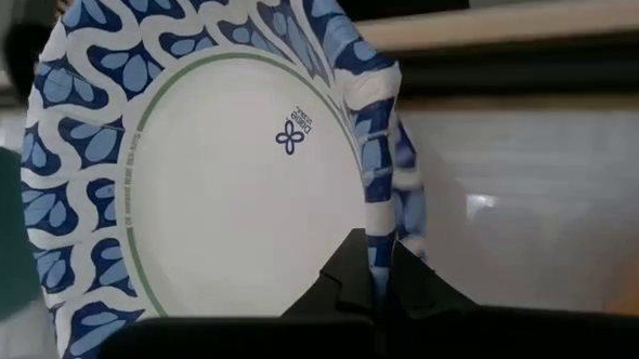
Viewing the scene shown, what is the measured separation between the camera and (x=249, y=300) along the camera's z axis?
0.15 m

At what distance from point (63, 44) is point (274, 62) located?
0.299ft

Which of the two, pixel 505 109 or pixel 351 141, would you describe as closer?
pixel 351 141

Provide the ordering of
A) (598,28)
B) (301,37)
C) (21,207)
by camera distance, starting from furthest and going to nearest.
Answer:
(21,207) → (598,28) → (301,37)

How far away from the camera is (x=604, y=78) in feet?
0.47

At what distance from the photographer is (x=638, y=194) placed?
0.15 meters

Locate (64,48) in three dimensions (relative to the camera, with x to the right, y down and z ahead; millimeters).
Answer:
(-108, -56, 151)

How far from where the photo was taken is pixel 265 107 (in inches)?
5.70

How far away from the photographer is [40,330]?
1.035 feet

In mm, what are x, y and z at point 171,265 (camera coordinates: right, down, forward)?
(-72, 42, 171)

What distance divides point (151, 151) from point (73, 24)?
6.0 centimetres

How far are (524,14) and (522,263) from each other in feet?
0.39

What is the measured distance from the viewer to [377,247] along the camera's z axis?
0.08m

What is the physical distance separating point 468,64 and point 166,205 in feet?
0.53

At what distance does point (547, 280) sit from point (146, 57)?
20.6cm

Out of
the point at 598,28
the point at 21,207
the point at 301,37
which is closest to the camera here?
the point at 301,37

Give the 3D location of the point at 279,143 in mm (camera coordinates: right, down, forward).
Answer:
(-16, -15, 143)

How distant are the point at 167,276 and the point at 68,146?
75 mm

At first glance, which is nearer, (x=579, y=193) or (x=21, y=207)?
(x=579, y=193)

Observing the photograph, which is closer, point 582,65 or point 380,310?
point 380,310

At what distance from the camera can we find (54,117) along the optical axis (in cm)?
15.9

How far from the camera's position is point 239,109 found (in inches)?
5.95

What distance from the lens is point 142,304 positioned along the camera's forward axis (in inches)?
6.62
